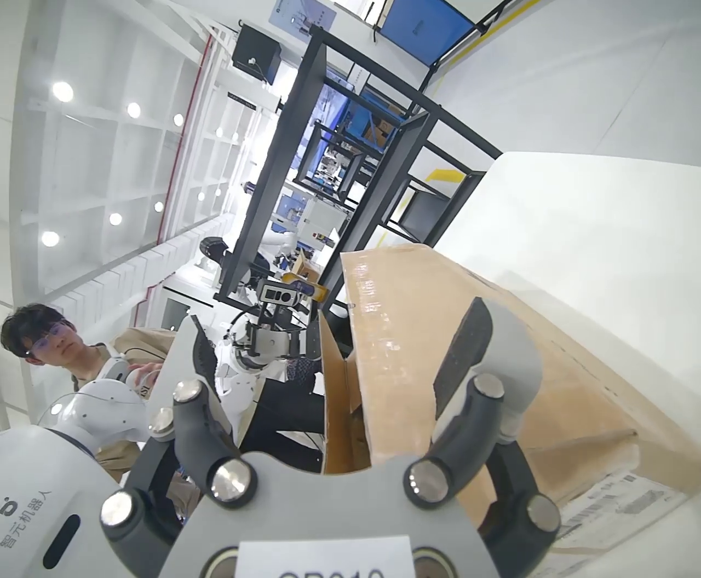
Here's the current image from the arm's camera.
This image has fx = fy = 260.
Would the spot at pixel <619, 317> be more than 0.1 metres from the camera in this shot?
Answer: Yes.
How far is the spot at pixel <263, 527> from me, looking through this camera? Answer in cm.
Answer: 4.8
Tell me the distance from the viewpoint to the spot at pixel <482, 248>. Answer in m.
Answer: 0.489
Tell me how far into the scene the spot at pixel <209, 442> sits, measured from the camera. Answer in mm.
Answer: 64
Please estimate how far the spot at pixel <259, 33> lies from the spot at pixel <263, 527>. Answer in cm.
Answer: 443.3
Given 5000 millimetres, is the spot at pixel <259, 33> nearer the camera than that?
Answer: Yes.
